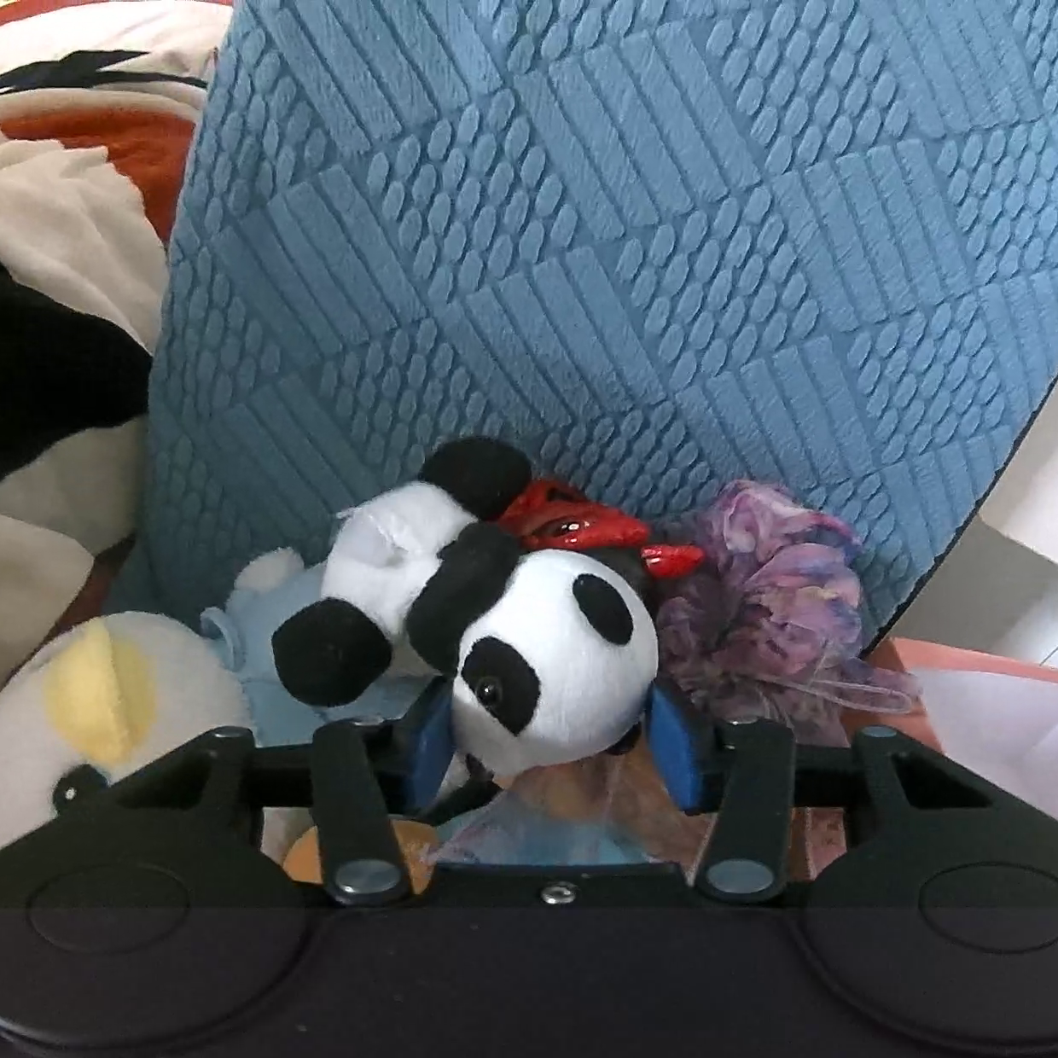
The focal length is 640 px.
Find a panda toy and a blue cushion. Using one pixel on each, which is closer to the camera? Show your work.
Panda toy: pixel (543, 641), depth ≈ 15.1 cm
Blue cushion: pixel (676, 248), depth ≈ 21.2 cm
Comparison: 15.1 < 21.2
Closer to the camera: panda toy
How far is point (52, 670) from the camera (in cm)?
14.7
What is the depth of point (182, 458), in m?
0.25
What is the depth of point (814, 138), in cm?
18.4
